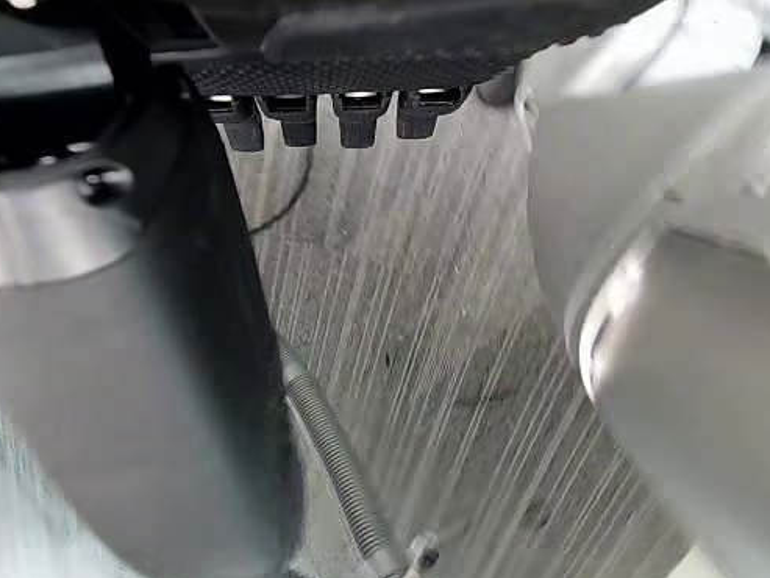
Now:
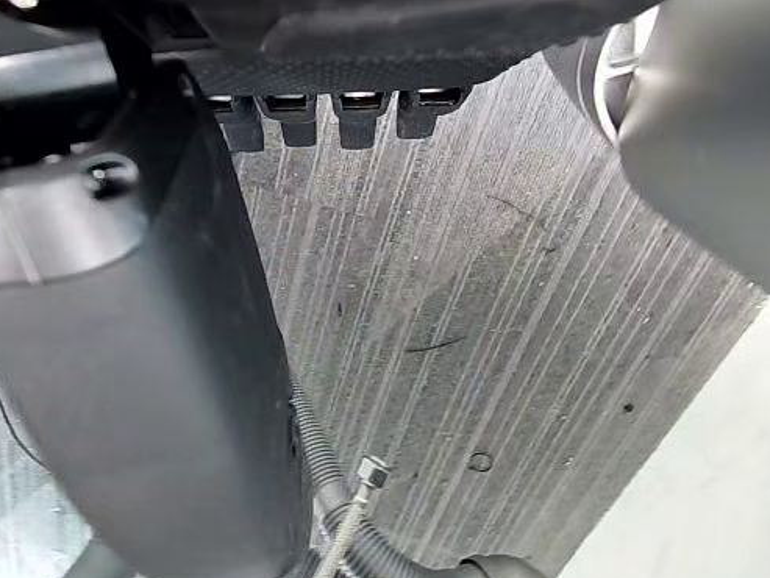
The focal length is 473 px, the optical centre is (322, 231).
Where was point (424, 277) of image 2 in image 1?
[473, 331]
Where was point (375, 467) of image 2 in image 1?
[428, 545]
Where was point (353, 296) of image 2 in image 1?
[401, 347]
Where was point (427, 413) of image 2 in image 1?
[478, 465]
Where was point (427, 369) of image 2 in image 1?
[477, 422]
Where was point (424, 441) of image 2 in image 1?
[476, 493]
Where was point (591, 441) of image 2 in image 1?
[652, 500]
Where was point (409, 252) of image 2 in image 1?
[458, 307]
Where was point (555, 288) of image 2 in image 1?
hidden
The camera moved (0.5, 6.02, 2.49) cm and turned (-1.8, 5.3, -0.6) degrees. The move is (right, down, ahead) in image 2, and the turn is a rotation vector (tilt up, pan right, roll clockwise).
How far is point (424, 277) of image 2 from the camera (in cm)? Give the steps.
In image 1: (473, 331)
Lens distortion: small
Corrected for the turn = (473, 331) rotated by (1.8, -5.3, 0.6) degrees = (424, 315)
Parallax in y = 315 − 277 = 38 px
Pixels from centre = 315 − 231 = 84 px
Depth = (focal length × move down − pixels from centre × move ahead) / parallax = (473 × 6.02 − 84 × 2.49) / 38 = (2847.46 − 209.16) / 38 = 2638.3 / 38 = 69.4 cm
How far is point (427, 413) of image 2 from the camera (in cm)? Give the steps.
In image 1: (478, 465)
Lens distortion: small
Corrected for the turn = (478, 465) rotated by (1.8, -5.3, 0.6) degrees = (427, 443)
Parallax in y = 443 − 413 = 30 px
Pixels from centre = 443 − 231 = 212 px
Depth = (focal length × move down − pixels from centre × move ahead) / parallax = (473 × 6.02 − 212 × 2.49) / 30 = (2847.46 − 527.88) / 30 = 2319.58 / 30 = 77.3 cm
